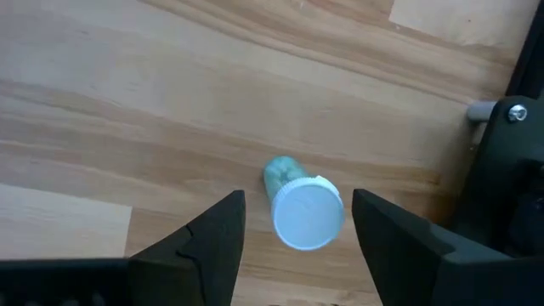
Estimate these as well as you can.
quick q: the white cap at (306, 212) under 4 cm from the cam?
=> No
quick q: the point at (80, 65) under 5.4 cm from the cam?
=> No
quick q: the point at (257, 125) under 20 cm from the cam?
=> Yes
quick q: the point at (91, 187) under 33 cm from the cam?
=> Yes
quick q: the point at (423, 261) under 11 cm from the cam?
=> Yes
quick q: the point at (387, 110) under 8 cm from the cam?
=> No
